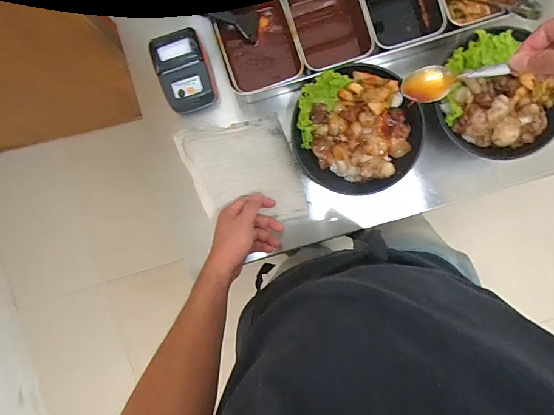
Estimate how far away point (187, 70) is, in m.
0.534
